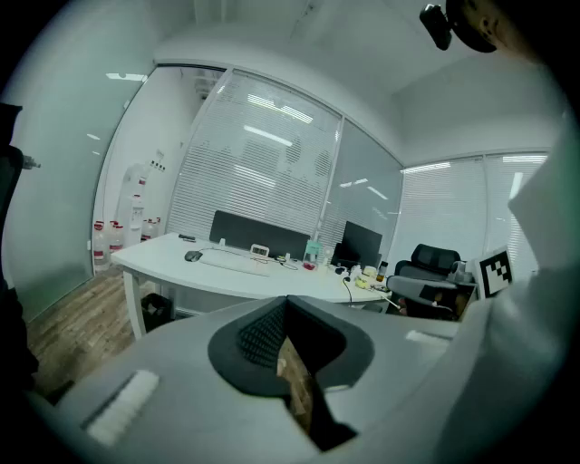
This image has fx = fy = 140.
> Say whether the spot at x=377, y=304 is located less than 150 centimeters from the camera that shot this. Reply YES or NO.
YES
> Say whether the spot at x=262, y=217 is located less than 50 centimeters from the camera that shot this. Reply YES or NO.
NO
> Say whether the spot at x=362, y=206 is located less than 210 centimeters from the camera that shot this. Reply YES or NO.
YES
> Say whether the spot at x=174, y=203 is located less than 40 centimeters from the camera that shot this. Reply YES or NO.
NO
